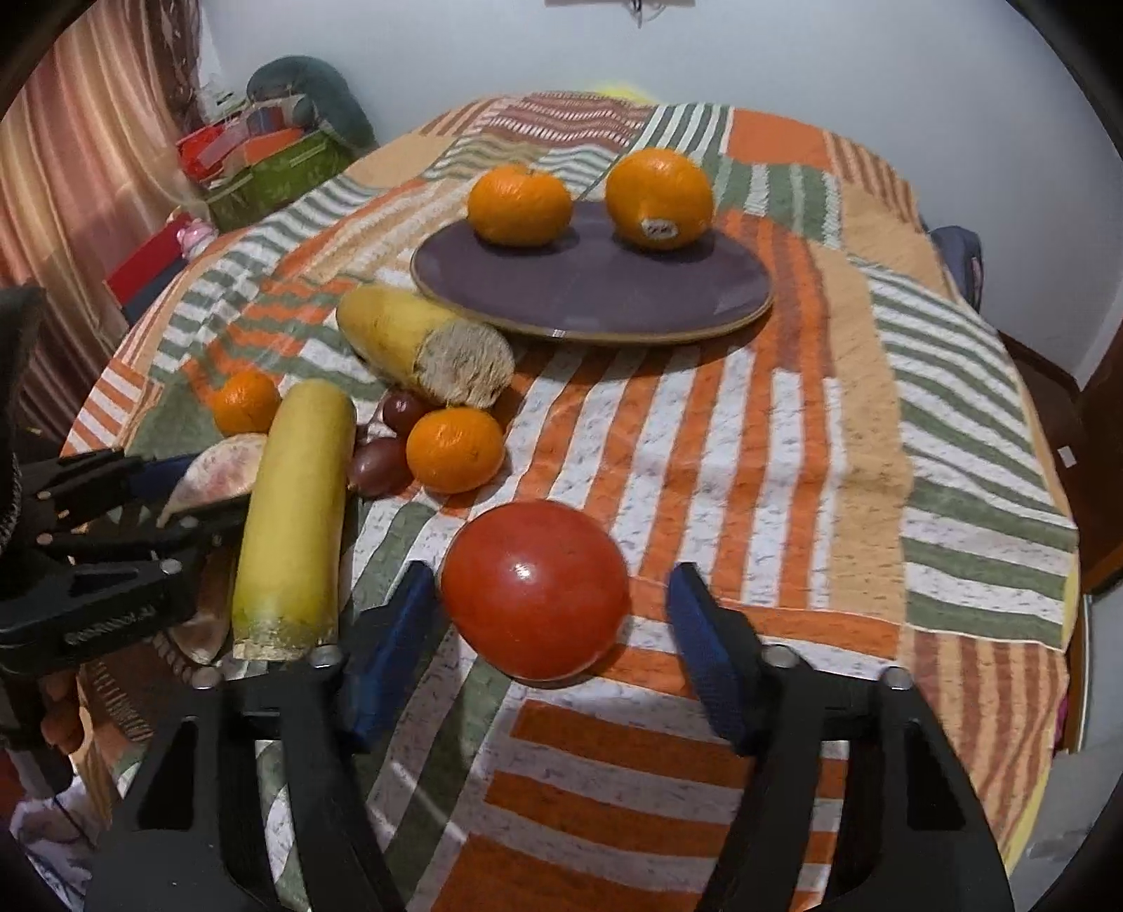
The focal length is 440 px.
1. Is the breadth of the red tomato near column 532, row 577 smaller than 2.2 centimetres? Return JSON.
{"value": false}
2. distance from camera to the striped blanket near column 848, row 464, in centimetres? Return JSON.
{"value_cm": 13.3}
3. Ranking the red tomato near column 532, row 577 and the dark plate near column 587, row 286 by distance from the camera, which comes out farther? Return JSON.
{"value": "dark plate"}
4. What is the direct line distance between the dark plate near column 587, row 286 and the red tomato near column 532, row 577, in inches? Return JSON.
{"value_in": 6.7}
